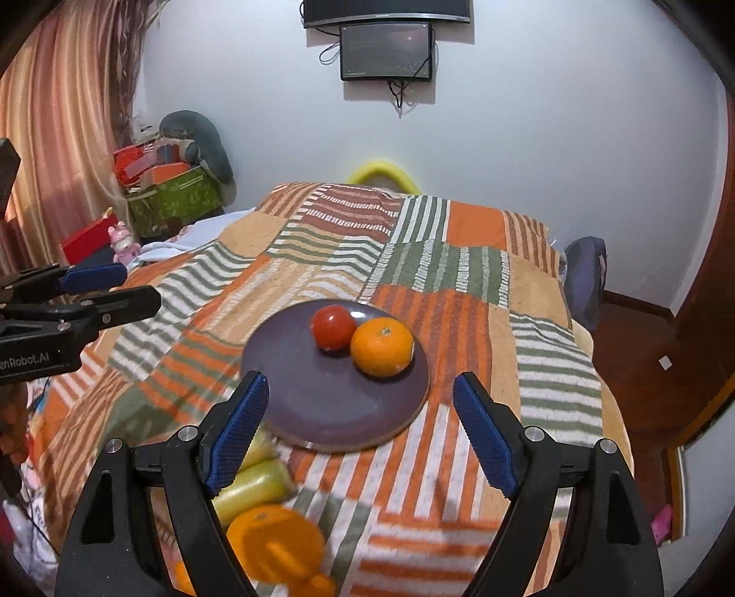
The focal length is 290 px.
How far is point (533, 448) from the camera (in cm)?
6.4
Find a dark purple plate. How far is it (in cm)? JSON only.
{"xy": [321, 394], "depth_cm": 26.8}
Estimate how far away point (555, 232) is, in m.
1.146
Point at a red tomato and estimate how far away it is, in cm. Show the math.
Pixel: (333, 329)
Edge pixels: (326, 306), (341, 350)
Span in the image = √((341 − 326)² + (350 − 306)²) = 46 px
Physical span ≈ 4.9 cm
Depth = focal length × physical span / span in the image = 290 × 4.9 / 46 = 30.9 cm
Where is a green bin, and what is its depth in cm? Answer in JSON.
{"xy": [174, 193], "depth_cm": 118.6}
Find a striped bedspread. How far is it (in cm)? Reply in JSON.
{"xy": [459, 285], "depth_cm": 38.7}
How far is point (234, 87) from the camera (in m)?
1.098
